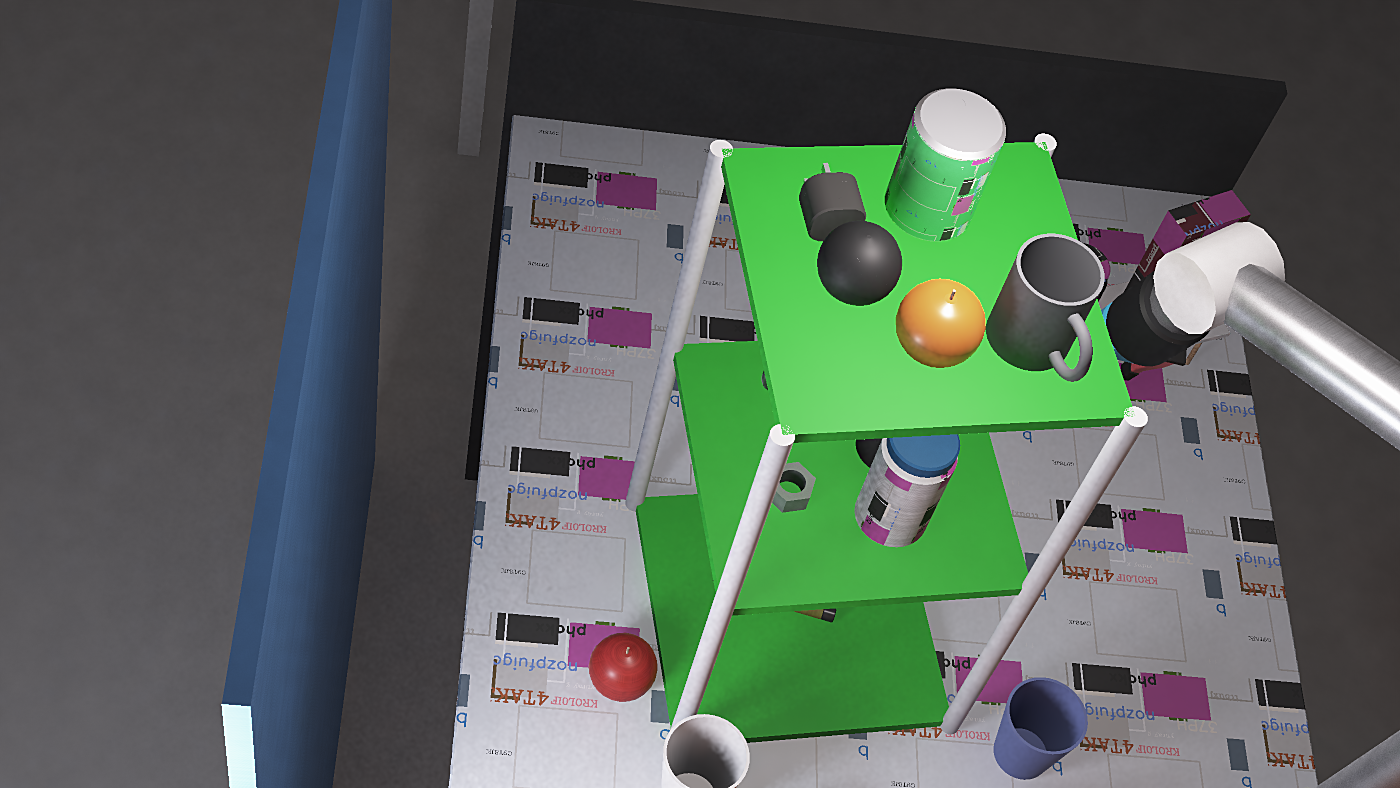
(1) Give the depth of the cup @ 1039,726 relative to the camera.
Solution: 6.6 feet.
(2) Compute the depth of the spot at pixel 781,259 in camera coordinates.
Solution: 5.2 feet.
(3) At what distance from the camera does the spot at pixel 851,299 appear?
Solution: 5.1 feet.
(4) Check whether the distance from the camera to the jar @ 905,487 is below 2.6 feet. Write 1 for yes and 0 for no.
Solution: 0
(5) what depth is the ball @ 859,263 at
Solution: 5.0 feet.
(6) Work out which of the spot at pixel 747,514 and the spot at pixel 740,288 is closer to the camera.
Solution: The spot at pixel 747,514.
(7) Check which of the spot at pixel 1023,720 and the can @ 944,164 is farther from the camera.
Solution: The spot at pixel 1023,720.
